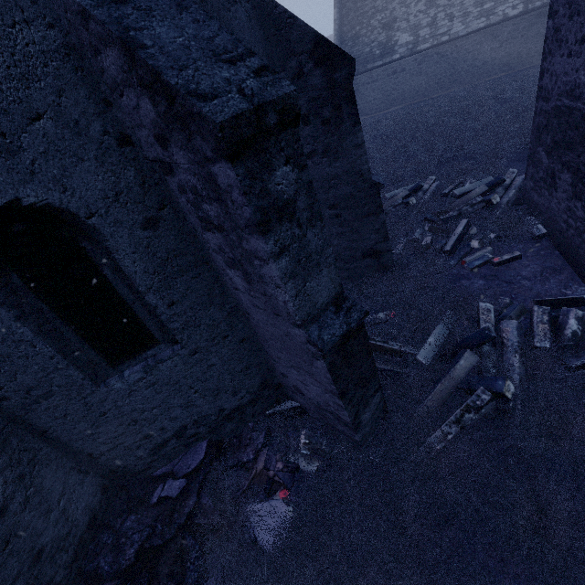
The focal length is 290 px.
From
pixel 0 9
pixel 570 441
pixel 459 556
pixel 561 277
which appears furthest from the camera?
pixel 561 277

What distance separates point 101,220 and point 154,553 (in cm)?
359

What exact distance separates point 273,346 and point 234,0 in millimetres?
3906

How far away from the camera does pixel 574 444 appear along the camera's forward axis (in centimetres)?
314

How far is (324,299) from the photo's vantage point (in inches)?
106

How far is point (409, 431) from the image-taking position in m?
3.65

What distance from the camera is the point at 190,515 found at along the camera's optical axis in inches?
139

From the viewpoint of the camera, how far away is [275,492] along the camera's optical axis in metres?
3.81

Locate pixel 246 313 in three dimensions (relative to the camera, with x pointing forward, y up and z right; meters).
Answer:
(3.34, -0.23, -0.53)

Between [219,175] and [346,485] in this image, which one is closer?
[219,175]

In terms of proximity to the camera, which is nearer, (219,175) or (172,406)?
(219,175)

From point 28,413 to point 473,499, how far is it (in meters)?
4.61

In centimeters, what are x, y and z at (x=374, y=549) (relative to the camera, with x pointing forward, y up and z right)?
(291, -256, 81)

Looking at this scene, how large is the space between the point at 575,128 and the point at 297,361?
5.70 metres

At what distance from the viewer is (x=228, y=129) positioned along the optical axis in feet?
5.56

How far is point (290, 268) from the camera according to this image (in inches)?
92.2

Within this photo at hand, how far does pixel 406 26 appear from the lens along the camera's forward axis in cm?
2033

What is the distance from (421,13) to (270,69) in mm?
26765

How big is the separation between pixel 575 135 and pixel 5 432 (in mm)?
8437

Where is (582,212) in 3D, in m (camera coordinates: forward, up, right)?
(4.69, 1.28, 4.65)

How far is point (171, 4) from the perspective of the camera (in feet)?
6.29

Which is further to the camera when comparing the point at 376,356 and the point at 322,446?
the point at 376,356

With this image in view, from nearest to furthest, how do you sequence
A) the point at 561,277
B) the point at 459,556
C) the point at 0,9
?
the point at 0,9
the point at 459,556
the point at 561,277
